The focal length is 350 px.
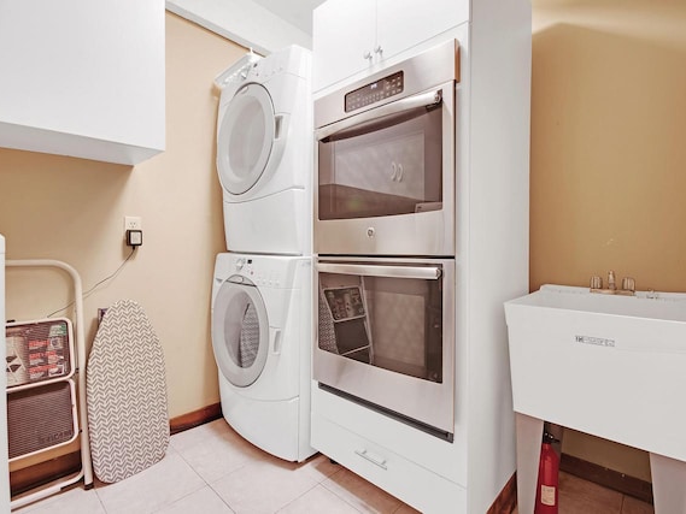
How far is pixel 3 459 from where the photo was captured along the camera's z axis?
0.91 meters

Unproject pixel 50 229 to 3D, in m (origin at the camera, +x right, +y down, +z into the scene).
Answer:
(-1.30, -0.12, 1.61)

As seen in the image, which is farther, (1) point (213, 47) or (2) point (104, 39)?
(1) point (213, 47)

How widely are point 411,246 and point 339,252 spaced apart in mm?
349

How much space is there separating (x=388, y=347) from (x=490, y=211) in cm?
61

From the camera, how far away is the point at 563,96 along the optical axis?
1.52 metres

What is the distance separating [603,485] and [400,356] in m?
1.09

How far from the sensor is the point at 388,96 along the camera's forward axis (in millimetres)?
1221

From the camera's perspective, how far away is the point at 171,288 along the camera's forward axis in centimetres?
198

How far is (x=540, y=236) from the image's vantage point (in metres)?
1.58

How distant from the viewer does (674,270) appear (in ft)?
4.17

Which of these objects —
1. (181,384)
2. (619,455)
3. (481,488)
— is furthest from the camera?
(181,384)

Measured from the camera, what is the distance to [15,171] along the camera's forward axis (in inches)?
60.0

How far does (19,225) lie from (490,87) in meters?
1.96

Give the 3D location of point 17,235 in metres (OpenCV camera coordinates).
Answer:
(-1.37, -0.09, 1.53)

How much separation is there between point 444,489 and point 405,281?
2.28 ft

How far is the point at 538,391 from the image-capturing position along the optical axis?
3.68 ft

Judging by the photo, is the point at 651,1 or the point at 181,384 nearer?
the point at 651,1

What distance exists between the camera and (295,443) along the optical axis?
1599mm

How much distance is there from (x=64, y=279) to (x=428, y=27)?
72.5 inches

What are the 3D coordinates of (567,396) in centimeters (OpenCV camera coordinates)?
(71, 44, 107)

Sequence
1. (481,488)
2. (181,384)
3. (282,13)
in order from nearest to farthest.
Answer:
1. (481,488)
2. (181,384)
3. (282,13)

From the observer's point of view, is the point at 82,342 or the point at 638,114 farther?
the point at 82,342
